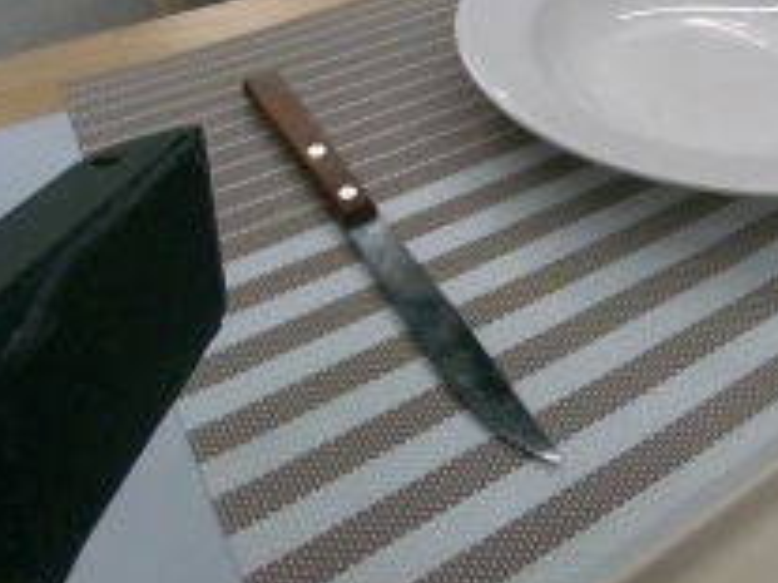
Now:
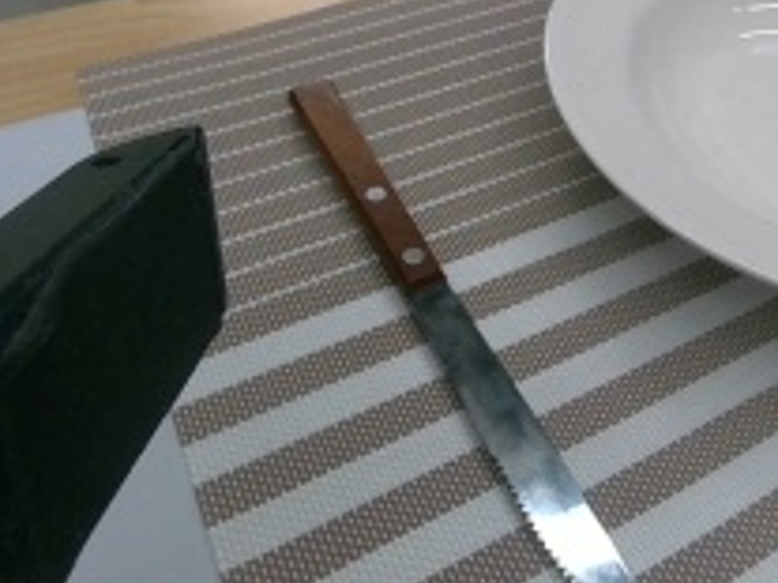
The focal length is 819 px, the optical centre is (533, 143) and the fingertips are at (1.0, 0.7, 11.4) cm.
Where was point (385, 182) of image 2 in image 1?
[325, 142]
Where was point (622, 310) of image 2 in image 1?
[531, 225]
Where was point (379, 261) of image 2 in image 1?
[321, 204]
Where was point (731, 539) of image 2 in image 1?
[616, 382]
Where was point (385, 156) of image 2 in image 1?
[329, 128]
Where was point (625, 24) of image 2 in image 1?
[526, 9]
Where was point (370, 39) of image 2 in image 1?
[314, 44]
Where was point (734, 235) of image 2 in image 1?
[631, 153]
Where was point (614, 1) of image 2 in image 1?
out of view
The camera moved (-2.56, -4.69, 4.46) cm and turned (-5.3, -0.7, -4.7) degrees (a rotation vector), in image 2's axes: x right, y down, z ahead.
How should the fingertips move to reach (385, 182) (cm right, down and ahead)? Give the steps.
Same point in image 1: (325, 142)
Lens distortion: small
Without the rotation = (325, 142) rotated by (5.3, 0.7, 4.7) degrees = (338, 49)
Shift in y = 49 − 182 = -133 px
Pixels from centre = 49 − 143 = -94 px
Depth = (focal length × move down − pixels from centre × move ahead) ÷ shift = (819 × (-4.69) − (-94) × 4.46) ÷ (-133) = (-3841.11 − (-419.24)) ÷ (-133) = -3421.87 ÷ (-133) = 25.7 cm
Right of the camera = (x − centre x) × depth ÷ focal length = (385 − 533) × 25.7 ÷ 819 = -4.6 cm
Down from the camera = (y − centre y) × depth ÷ focal length = (182 − 143) × 25.7 ÷ 819 = 1.2 cm
From the fingertips = (right, down, depth) − fingertips = (-4.6, 1.2, 25.7) − (1.0, 0.7, 11.4) = (-5.6, 0.5, 14.3) cm
Would the fingertips close on that exact spot? no
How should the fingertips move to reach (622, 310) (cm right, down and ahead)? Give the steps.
Same point in image 1: (531, 225)
Lens distortion: small
Without the rotation = (531, 225) rotated by (5.3, 0.7, 4.7) degrees = (537, 149)
Shift in y = 149 − 310 = -161 px
Pixels from centre = 149 − 143 = 6 px
Depth = (focal length × move down − pixels from centre × move ahead) ÷ shift = (819 × (-4.69) − 6 × 4.46) ÷ (-161) = (-3841.11 − 26.76) ÷ (-161) = -3867.87 ÷ (-161) = 24.0 cm
Right of the camera = (x − centre x) × depth ÷ focal length = (622 − 533) × 24.0 ÷ 819 = 2.6 cm
Down from the camera = (y − centre y) × depth ÷ focal length = (310 − 143) × 24.0 ÷ 819 = 4.9 cm
From the fingertips = (right, down, depth) − fingertips = (2.6, 4.9, 24.0) − (1.0, 0.7, 11.4) = (1.6, 4.2, 12.6) cm
Would the fingertips close on that exact spot? no
